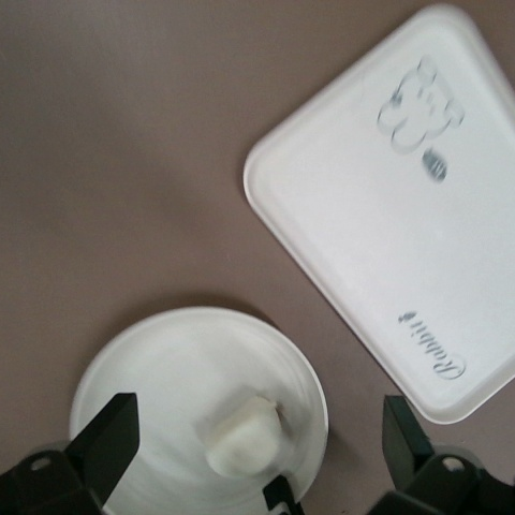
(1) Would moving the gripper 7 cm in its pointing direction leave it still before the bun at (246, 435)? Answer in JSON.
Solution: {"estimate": true}
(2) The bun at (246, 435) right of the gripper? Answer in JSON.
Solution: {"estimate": false}
